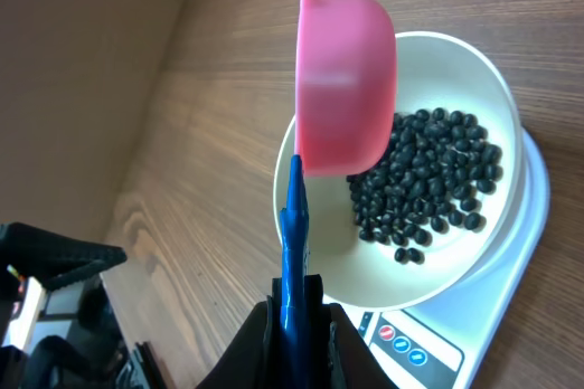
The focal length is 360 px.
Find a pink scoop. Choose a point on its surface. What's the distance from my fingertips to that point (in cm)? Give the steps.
Where the fingertips would meet: pixel (299, 320), depth ~ 9.5 cm
Pink scoop: pixel (345, 88), depth ~ 12.3 cm
Forward = object depth - fingertip depth = 12.3 - 9.5 = 2.8 cm
Right of the fingertips ~ 1.5 cm
Down from the fingertips ~ -6.8 cm
Total distance = sqrt(forward**2 + right**2 + down**2) = sqrt(2.8**2 + 1.5**2 + (-6.8)**2) = 7.5 cm
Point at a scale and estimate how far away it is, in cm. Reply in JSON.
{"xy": [427, 339], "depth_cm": 25.0}
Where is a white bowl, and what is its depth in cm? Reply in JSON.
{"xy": [450, 76], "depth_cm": 22.5}
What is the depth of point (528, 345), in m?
0.225
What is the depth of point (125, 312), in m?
0.707
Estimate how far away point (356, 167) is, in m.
0.141
